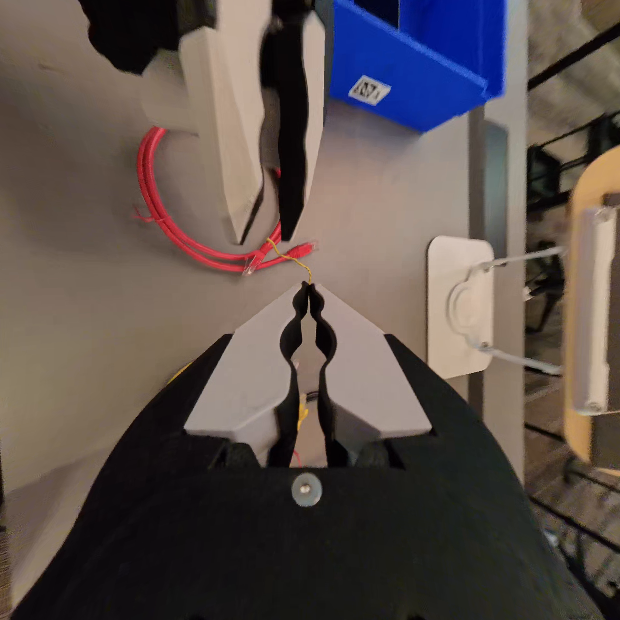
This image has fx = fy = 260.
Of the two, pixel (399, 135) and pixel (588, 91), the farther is pixel (588, 91).
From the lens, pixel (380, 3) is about 0.277 m away.
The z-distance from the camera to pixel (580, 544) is 2.139 m.
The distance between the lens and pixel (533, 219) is 1.839 m.
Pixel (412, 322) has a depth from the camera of 0.390 m.
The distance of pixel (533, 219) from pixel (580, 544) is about 2.668 m.
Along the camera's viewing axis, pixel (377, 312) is 0.359 m out.
